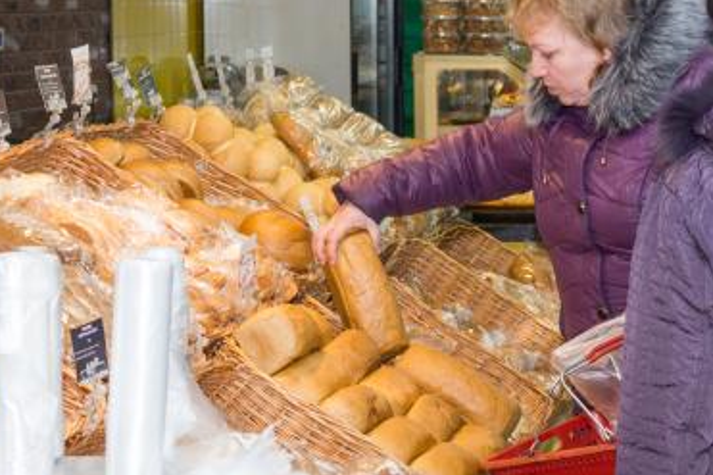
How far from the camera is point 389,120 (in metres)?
8.46

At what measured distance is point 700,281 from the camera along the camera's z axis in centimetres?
266

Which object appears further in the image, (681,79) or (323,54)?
(323,54)

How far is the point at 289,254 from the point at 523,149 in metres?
0.63

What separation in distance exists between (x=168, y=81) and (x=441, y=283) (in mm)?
2663

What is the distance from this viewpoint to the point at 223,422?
3.11 meters

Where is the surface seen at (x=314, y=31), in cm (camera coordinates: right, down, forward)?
(-17, -81, 779)

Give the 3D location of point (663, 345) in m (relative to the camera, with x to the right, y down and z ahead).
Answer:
(0.42, 0.15, 2.66)

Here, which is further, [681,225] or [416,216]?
[416,216]

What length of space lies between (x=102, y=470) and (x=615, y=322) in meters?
1.44

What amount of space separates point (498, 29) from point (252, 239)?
3.75m

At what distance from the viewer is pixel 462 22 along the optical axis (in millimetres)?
7794

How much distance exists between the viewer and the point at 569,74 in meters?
3.97

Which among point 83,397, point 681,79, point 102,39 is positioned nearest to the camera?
point 83,397

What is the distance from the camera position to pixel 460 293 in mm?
5407

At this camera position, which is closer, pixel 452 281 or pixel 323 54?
pixel 452 281

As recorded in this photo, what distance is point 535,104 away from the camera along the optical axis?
4.16 meters

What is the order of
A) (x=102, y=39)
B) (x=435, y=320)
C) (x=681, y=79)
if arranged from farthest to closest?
(x=102, y=39) → (x=435, y=320) → (x=681, y=79)

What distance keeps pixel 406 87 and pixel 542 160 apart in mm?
5745

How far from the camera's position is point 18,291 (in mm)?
2259

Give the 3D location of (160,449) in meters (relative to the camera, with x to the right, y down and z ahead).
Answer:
(-0.21, 0.23, 2.13)

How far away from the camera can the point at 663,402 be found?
2662mm

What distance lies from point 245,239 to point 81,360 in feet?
5.79
